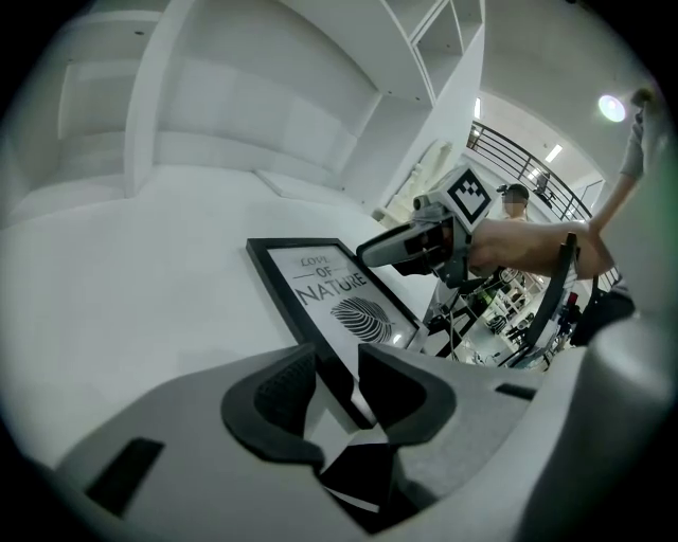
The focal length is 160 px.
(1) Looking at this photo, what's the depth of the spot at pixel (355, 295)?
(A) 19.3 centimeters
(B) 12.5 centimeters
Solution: A
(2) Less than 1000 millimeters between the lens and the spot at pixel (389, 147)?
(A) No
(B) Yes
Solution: B
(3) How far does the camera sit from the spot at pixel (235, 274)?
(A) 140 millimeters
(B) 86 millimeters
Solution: A
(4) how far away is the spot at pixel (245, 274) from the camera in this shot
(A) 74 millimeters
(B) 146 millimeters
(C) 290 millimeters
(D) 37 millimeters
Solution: B
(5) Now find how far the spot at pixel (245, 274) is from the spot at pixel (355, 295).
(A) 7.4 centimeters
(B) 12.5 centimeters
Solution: B
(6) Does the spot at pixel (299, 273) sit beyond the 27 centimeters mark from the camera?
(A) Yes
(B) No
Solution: B
